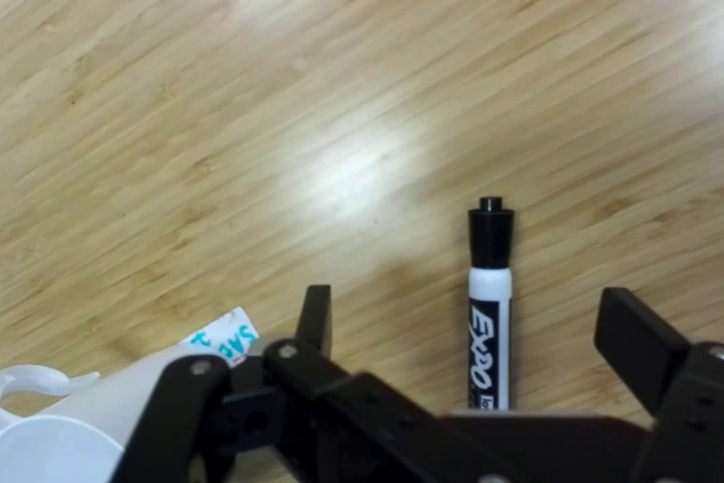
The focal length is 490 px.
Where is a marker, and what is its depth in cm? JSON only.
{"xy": [490, 219], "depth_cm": 18.7}
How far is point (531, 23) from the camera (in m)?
0.189
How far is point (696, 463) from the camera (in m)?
0.074
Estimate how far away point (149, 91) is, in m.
0.219
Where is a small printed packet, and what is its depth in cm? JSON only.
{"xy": [224, 339], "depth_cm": 23.2}
